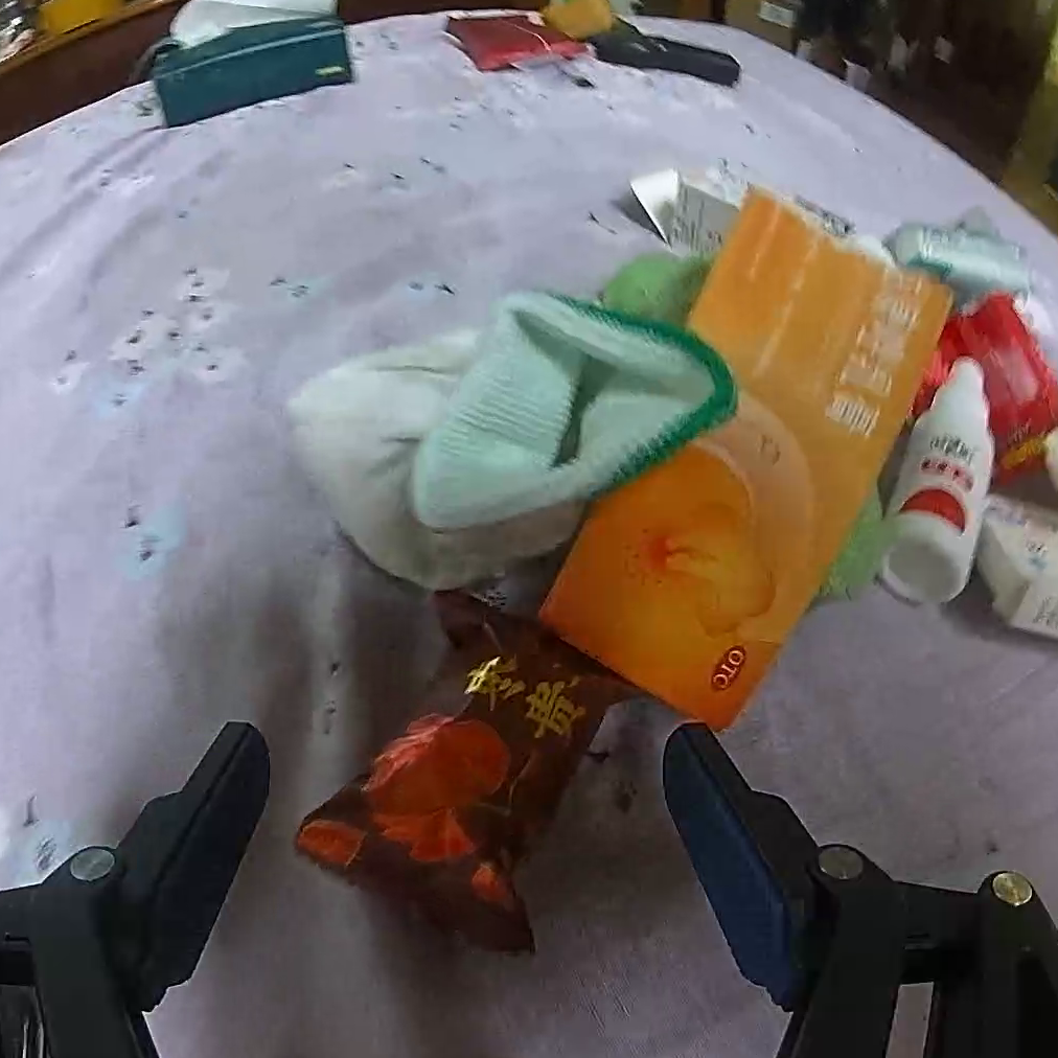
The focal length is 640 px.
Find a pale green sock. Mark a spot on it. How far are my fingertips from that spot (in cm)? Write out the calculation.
Where the fingertips would meet: pixel (466, 729), depth ≈ 13.1 cm
Pale green sock: pixel (556, 411), depth ≈ 10.6 cm
Ahead = object depth − fingertip depth = 10.6 − 13.1 = -2.5 cm
Right of the fingertips ≈ 1.5 cm
Down from the fingertips ≈ -6.0 cm
Distance = √(ahead² + right² + down²) = √((-2.5)² + 1.5² + (-6.0)²) = 6.7 cm
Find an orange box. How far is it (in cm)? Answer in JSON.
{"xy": [765, 451], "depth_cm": 10.7}
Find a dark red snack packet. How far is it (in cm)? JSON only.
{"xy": [472, 787], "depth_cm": 11.0}
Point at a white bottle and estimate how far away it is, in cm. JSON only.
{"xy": [941, 484], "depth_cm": 13.9}
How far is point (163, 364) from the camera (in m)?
0.212
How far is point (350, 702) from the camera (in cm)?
14.7
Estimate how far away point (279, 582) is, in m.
0.164
